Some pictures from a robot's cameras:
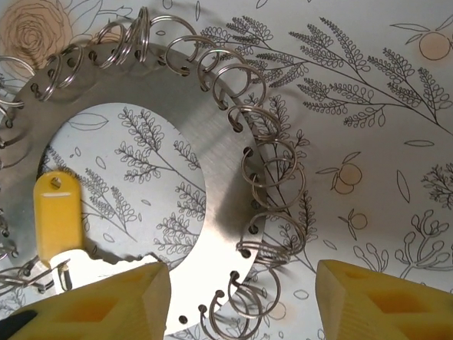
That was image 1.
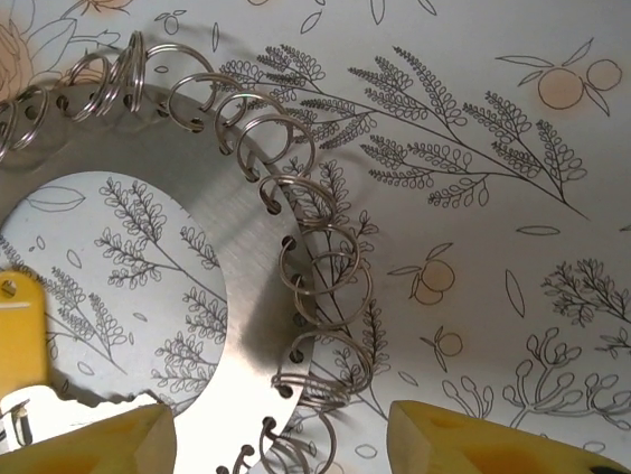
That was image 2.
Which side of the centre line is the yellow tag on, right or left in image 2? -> Left
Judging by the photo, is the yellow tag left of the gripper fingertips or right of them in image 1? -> Left
